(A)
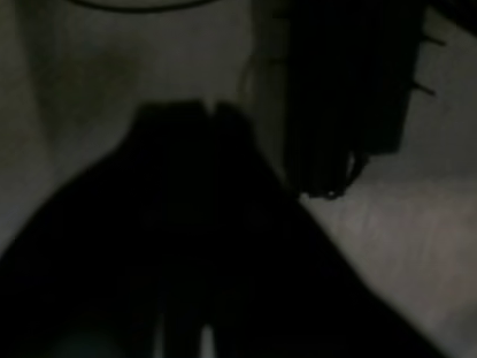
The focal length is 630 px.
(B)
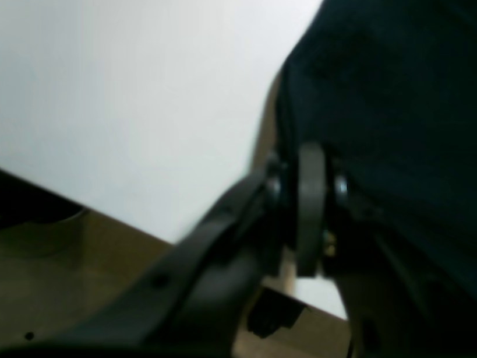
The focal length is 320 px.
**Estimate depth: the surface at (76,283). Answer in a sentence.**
The distance between the lens and the surface at (76,283) is 94.7 cm.

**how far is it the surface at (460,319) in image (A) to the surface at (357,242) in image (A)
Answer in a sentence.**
The surface at (357,242) in image (A) lies at a distance from the surface at (460,319) in image (A) of about 22.7 cm.

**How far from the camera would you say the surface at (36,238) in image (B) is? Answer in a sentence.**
The surface at (36,238) in image (B) appears at a camera distance of 93.1 cm.

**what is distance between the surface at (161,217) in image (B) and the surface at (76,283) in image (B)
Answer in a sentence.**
The direct distance between the surface at (161,217) in image (B) and the surface at (76,283) in image (B) works out to 91.6 cm.

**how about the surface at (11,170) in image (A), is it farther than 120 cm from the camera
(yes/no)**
no

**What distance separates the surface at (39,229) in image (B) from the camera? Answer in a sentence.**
In camera coordinates, the surface at (39,229) in image (B) has a depth of 92.7 cm.

